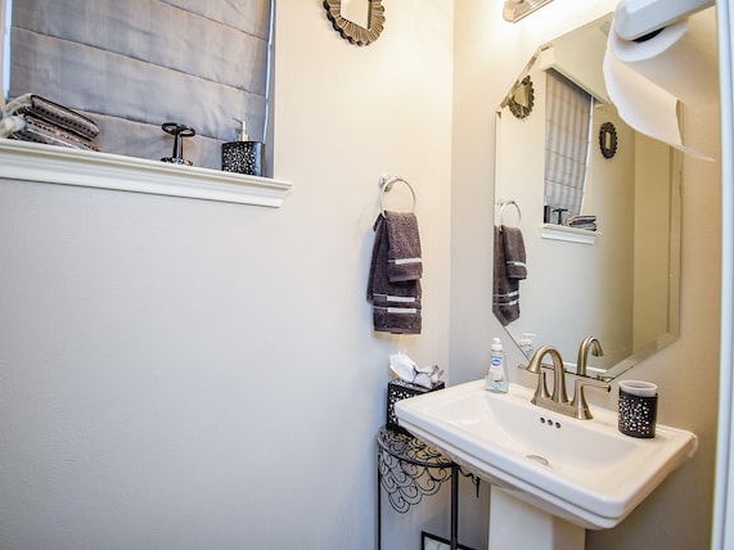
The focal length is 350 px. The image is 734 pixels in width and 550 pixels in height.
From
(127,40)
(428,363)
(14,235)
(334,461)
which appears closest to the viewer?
(14,235)

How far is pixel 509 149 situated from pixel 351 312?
840mm

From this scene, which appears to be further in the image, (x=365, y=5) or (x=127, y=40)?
(x=365, y=5)

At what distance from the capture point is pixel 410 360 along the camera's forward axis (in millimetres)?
1326

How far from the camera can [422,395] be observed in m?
1.19

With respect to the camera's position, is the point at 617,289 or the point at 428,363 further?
the point at 428,363

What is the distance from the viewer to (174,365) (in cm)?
95

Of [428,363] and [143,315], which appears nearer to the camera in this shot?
[143,315]

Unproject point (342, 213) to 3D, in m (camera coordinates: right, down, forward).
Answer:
(-0.09, -0.22, 1.24)

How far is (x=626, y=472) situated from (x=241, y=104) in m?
1.41

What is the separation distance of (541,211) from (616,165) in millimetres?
241

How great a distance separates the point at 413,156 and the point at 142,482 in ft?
4.54

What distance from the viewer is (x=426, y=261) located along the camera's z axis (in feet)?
4.76

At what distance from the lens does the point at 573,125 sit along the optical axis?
1.14 metres

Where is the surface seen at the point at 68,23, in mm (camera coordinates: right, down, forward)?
(-782, -658, 895)

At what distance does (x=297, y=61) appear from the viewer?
3.72 feet

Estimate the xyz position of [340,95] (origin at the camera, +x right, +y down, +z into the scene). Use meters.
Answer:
(-0.10, -0.63, 1.22)

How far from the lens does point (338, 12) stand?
1188mm

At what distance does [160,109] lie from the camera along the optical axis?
1.02m

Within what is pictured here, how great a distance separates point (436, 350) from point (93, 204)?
4.15 feet

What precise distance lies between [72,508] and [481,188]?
1590mm

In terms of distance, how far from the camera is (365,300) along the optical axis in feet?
4.27

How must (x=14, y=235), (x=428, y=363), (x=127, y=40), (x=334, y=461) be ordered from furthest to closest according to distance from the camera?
(x=428, y=363) > (x=334, y=461) > (x=127, y=40) > (x=14, y=235)
